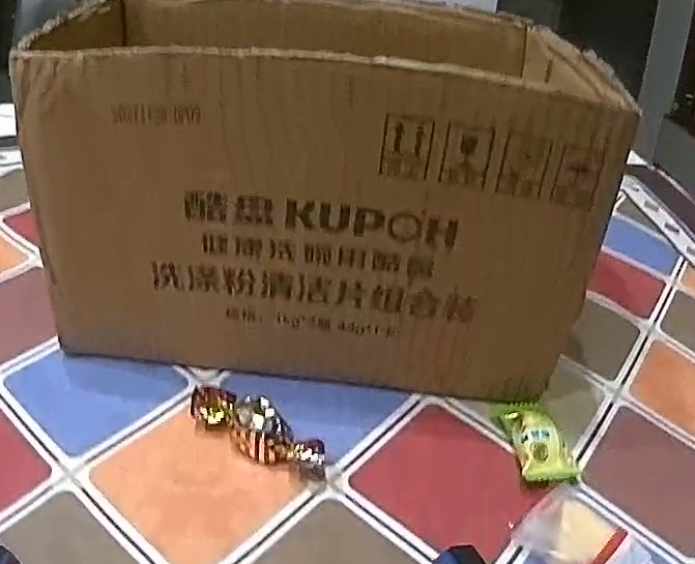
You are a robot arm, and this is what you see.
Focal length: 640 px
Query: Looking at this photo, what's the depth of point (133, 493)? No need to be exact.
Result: 23 cm
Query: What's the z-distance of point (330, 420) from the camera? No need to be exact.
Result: 27 cm
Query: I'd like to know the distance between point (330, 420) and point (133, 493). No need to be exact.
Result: 9 cm
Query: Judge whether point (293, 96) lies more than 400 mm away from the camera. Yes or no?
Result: No
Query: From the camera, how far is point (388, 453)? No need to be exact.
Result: 26 cm
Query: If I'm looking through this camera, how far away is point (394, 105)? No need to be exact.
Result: 21 cm
